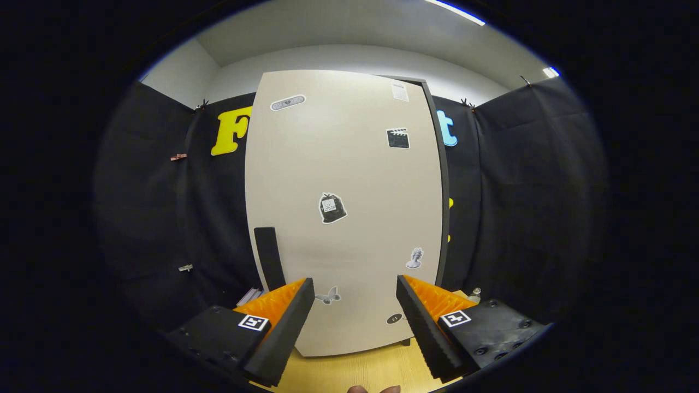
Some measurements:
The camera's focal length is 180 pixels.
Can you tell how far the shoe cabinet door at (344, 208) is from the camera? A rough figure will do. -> 31 centimeters
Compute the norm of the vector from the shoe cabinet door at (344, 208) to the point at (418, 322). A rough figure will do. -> 24 centimeters
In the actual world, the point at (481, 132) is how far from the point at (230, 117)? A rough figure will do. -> 175 centimeters
